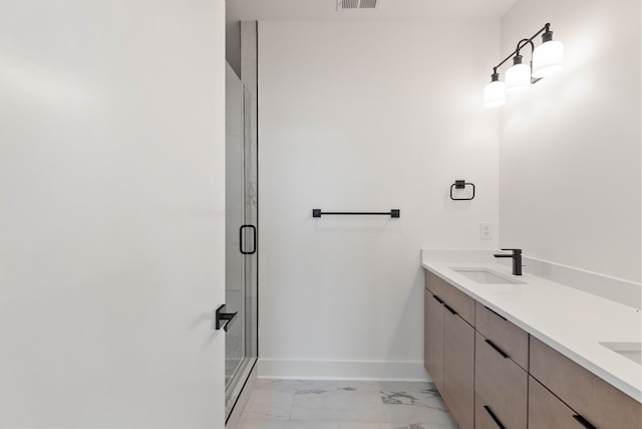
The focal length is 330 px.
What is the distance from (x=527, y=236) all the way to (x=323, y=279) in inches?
54.7

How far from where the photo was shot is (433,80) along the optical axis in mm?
2402

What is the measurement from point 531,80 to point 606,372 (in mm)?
1741

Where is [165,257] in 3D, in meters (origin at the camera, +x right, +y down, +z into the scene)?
(-0.34, 0.09, 0.71)

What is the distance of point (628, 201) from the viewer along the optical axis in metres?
1.36

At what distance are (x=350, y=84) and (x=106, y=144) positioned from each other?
2155 mm

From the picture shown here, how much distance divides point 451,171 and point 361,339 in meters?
1.42

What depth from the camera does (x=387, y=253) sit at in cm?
244

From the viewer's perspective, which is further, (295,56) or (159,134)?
(295,56)

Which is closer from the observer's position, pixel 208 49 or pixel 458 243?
pixel 208 49

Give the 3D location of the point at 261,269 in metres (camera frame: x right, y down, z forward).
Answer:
(-0.45, 0.42, 2.46)

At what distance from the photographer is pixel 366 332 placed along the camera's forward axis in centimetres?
244

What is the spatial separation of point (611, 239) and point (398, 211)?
47.7 inches

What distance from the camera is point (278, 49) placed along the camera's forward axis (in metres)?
2.44

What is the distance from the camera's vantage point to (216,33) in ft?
3.41

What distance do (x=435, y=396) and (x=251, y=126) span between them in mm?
2302

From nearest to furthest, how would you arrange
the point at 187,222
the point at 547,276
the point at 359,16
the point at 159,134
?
the point at 159,134
the point at 187,222
the point at 547,276
the point at 359,16

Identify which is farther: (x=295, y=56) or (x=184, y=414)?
(x=295, y=56)

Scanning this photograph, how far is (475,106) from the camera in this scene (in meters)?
2.39

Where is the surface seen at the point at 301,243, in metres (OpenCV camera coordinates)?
(-0.15, 0.22, 2.46)

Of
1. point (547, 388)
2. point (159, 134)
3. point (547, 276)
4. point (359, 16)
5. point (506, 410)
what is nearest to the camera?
point (159, 134)

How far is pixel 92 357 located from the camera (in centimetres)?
51

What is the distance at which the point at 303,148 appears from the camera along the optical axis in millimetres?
2438
